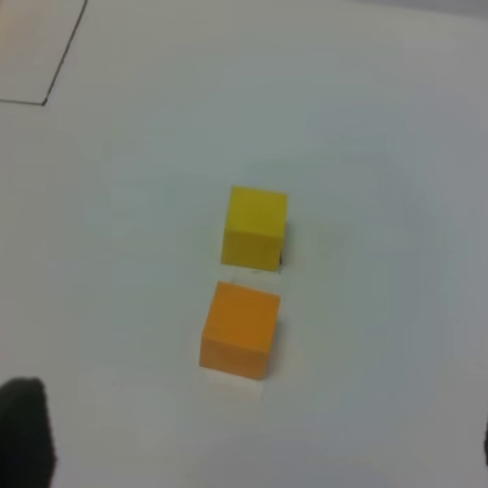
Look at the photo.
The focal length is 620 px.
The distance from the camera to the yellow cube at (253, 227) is 41.1 cm.
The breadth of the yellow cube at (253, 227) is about 4.1 cm.
